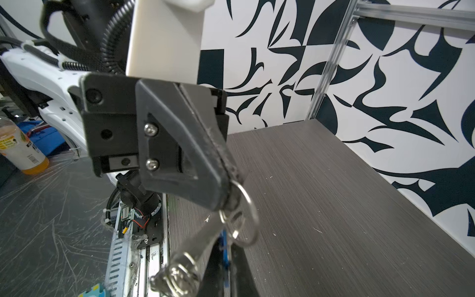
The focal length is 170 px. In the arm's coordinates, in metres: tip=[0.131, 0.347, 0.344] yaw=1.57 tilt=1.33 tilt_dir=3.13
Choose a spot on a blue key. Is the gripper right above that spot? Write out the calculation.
Blue key: pixel (224, 248)
Spot straight below the gripper: (224, 245)
Gap right in the picture ≈ 0.000 m
Gap up in the picture ≈ -0.006 m
Picture right, in the arm's axes = (cos(yaw), sin(yaw)) = (cos(1.57), sin(1.57)) = (0.001, 1.000)
Picture up, in the arm's axes = (-sin(yaw), cos(yaw)) = (-1.000, 0.001)
Move = gap right · picture right + gap up · picture up = 0.000 · (0.001, 1.000) + (-0.006) · (-1.000, 0.001) = (0.006, 0.000) m
New position = tip + move = (0.131, 0.347) + (0.006, 0.000) = (0.137, 0.347) m
Length of the move = √(0.006² + 0.000²) = 0.006 m
Lined up (within 0.02 m)? 0.006 < 0.02, so yes
